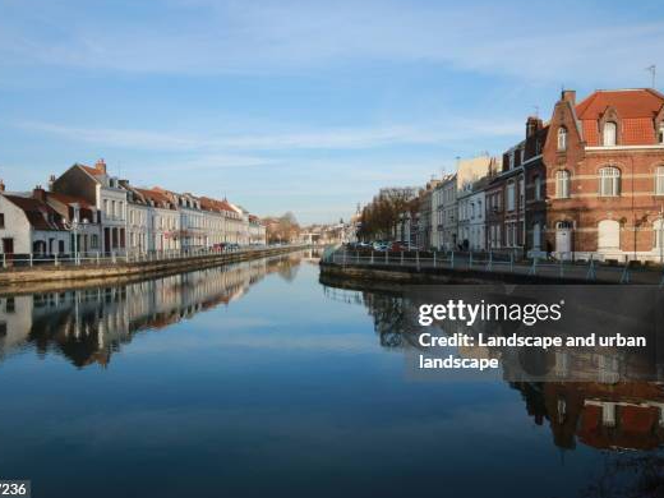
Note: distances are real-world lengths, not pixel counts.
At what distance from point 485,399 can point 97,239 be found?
4815 centimetres

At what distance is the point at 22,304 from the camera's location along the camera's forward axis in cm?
2936

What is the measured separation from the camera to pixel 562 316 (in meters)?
18.3

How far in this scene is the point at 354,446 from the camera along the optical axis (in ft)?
31.9

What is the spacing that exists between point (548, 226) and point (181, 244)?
57179 millimetres

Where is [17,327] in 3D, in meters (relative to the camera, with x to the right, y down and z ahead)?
(-12.61, 3.15, 22.11)

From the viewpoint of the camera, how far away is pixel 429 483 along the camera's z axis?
8.32 m

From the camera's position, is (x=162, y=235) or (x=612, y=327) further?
(x=162, y=235)

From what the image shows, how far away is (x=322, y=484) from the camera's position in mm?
8322

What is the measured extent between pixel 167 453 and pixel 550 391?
8511 millimetres

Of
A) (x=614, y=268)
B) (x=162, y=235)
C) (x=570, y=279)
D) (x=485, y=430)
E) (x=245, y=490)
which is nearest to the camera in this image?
(x=245, y=490)

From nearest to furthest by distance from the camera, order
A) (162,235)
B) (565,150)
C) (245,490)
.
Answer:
(245,490), (565,150), (162,235)

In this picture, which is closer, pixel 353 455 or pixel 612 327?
pixel 353 455

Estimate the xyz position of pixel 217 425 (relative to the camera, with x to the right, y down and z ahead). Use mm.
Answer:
(-2233, 3456, 10779)

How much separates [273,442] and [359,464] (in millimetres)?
1741

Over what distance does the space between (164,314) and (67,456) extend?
1691 centimetres

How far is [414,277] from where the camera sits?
38715 mm

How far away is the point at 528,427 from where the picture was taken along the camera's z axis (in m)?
10.6

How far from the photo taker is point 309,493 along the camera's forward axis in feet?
26.4

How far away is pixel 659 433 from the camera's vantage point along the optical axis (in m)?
9.76

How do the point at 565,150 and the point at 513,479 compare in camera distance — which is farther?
the point at 565,150

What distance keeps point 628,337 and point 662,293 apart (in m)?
1.66

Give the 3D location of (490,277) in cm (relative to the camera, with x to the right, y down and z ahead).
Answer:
(844, 153, 2922)
